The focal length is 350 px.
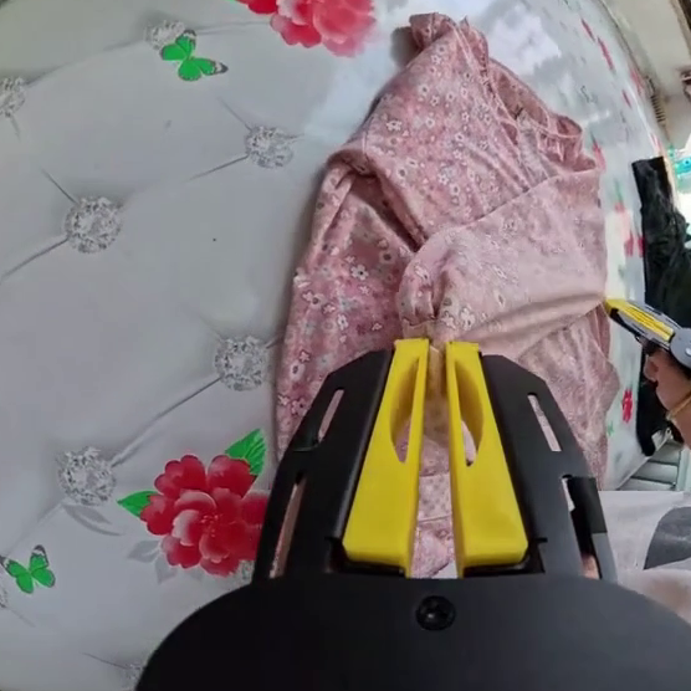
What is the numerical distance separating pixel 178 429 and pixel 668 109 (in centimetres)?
255.9

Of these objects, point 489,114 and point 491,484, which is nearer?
point 491,484

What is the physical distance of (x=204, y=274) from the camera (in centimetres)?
19.3

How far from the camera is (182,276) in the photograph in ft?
0.613

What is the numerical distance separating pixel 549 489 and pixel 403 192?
21.5 cm

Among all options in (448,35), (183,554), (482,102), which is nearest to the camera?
(183,554)

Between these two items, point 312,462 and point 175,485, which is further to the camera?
point 175,485

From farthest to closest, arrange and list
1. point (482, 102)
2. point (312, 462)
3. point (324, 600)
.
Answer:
1. point (482, 102)
2. point (312, 462)
3. point (324, 600)

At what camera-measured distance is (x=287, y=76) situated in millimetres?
212

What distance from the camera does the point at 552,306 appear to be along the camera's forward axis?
315 millimetres

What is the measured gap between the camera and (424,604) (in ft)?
0.157

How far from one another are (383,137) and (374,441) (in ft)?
0.735

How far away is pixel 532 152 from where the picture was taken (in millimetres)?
333

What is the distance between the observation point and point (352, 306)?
23.3cm

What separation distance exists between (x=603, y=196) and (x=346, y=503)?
718mm

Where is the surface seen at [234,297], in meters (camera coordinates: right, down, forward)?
(-0.065, -0.027, 0.202)

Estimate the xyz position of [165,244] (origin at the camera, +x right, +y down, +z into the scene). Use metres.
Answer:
(-0.103, -0.054, 0.182)

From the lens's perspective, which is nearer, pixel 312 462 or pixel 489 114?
pixel 312 462

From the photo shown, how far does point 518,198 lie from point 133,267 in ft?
1.110

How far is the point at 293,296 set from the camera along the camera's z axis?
20.9 centimetres

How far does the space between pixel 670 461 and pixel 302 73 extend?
201.1 centimetres

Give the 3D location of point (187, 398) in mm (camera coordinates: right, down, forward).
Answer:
(-89, 28, 188)

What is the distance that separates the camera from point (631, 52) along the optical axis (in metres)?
0.989
